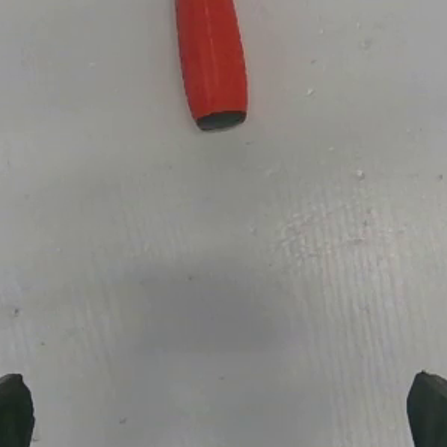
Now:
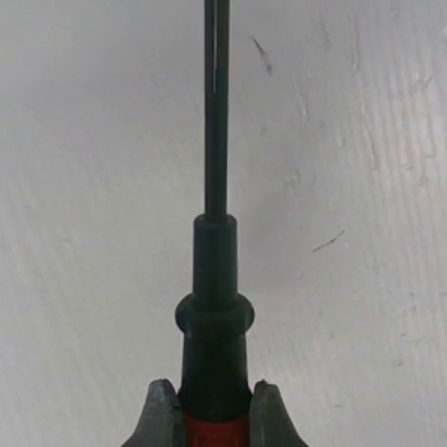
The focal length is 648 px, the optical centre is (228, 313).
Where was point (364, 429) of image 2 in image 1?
[282, 174]
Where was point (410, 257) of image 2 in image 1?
out of view
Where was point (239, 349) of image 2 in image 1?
moved
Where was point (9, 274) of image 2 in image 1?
out of view
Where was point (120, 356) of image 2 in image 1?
[27, 90]
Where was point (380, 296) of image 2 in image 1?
[295, 22]
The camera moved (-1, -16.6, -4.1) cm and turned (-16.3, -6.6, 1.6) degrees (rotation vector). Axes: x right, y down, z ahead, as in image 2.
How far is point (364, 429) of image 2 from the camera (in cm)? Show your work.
Same point in image 1: (282, 174)
Lens distortion: small
With the camera's turn undone = (282, 174) rotated by (16.3, 6.6, -1.6) degrees = (362, -45)
Shift in y = -45 − 429 = -474 px
Pixels from centre = -45 − 313 = -358 px
Depth = (focal length × move down − pixels from centre × move ahead) ÷ shift = (648 × (-16.6) − (-358) × (-4.1)) ÷ (-474) = (-10756.8 − 1467.8) ÷ (-474) = -12224.6 ÷ (-474) = 25.8 cm
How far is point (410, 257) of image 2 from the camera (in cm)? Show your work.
Same point in image 1: out of view, so can't triangulate
Depth by eye ≈ 23.1 cm
